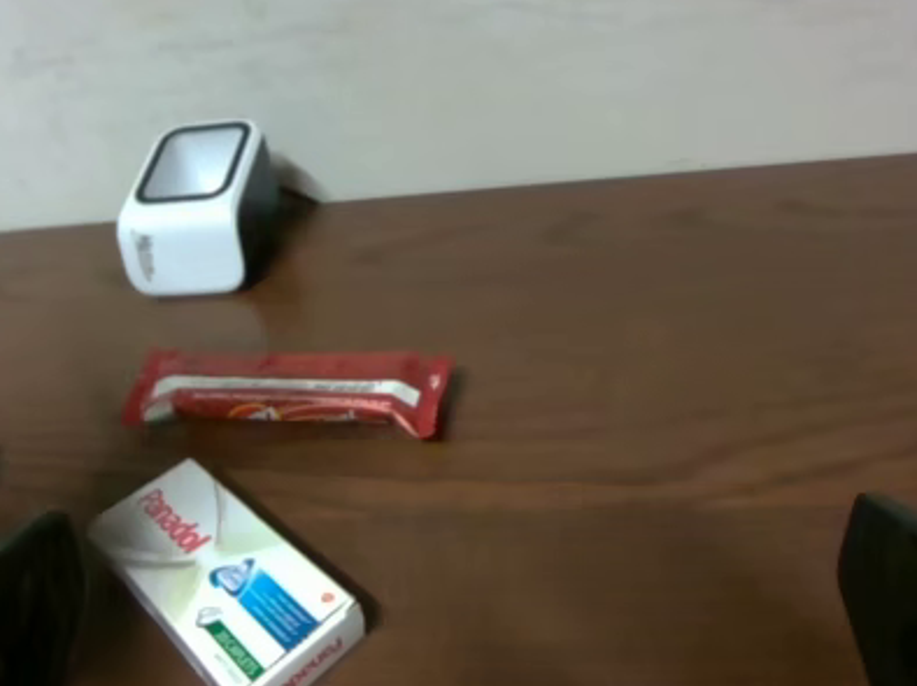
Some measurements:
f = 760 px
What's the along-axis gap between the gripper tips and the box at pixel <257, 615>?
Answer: around 121 millimetres
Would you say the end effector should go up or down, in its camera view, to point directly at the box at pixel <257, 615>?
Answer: down
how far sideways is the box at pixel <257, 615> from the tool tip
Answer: 68 millimetres left
